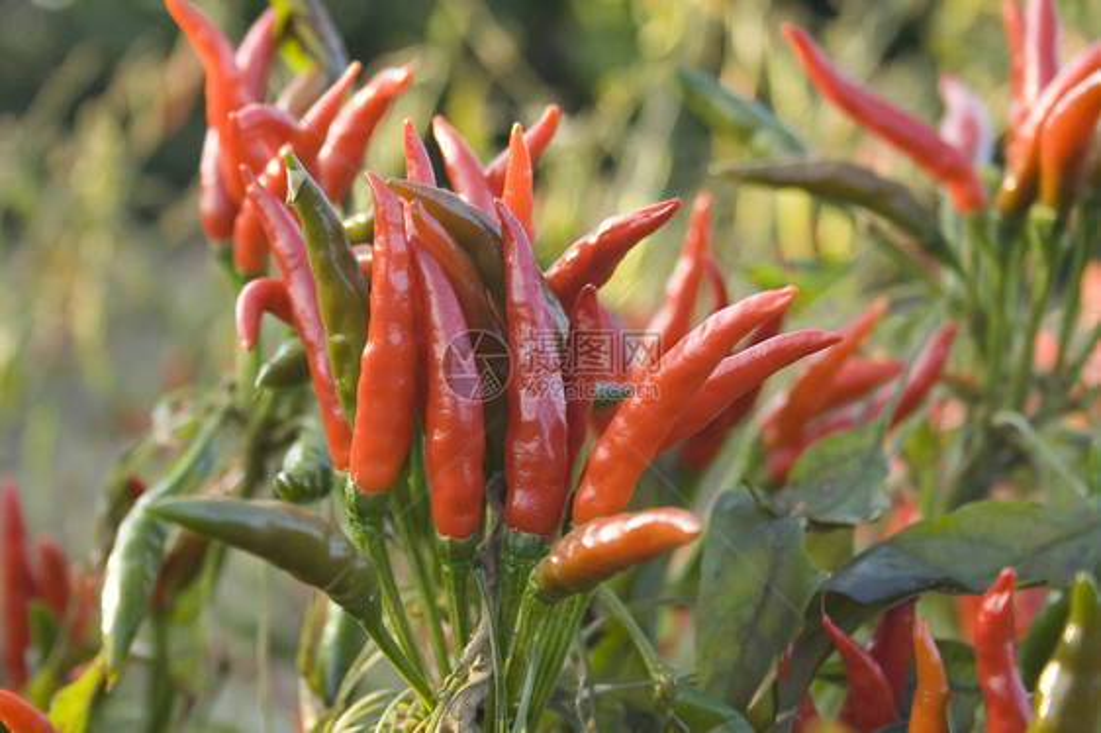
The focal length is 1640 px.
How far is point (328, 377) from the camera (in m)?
0.312
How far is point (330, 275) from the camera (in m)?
0.295
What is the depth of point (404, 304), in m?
0.292
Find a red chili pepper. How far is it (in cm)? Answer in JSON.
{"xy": [533, 394], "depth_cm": 29.4}
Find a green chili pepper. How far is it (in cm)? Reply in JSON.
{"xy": [332, 281], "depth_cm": 29.5}
